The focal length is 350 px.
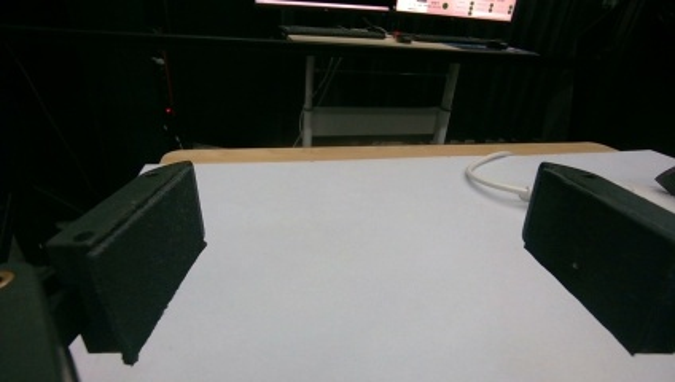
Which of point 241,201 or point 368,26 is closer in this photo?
point 241,201

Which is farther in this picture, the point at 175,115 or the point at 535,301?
the point at 175,115

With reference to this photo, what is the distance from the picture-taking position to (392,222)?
13.50 inches

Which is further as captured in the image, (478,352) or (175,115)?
(175,115)

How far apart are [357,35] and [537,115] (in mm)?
1642

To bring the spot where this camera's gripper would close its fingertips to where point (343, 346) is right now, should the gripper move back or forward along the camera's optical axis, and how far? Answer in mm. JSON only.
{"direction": "forward", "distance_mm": 100}

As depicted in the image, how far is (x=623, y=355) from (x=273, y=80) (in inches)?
74.37

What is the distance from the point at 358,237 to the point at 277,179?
146 mm

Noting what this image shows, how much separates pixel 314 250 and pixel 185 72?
1831 millimetres

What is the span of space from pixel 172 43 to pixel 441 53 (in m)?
0.889

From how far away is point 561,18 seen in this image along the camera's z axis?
7.133ft

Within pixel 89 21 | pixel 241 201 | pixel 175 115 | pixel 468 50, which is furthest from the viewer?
pixel 175 115

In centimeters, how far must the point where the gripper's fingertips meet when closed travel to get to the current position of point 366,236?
21.1

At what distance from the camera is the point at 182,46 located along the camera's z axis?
1016mm

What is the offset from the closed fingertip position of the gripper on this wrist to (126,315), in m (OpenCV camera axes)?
(-0.050, 0.022, -0.047)

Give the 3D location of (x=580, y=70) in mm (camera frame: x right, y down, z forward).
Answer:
(924, -459, 1305)

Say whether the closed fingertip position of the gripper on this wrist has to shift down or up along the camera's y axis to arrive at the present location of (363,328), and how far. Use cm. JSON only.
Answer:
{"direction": "down", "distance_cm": 8.8}

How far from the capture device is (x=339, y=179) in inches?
16.74

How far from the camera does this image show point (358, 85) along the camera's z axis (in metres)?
2.131

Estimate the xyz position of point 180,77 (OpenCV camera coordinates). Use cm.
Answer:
(-82.8, -60.2, 181.4)

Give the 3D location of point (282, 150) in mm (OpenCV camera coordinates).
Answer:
(-87, -65, 546)

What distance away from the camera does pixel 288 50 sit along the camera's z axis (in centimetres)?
111.2

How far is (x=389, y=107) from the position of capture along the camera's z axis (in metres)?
2.207

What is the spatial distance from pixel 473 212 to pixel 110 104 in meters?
1.381

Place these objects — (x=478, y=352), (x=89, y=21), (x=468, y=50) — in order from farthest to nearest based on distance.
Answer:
(x=468, y=50) → (x=89, y=21) → (x=478, y=352)

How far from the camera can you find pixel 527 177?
466 millimetres

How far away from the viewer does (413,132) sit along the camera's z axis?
203.6 cm
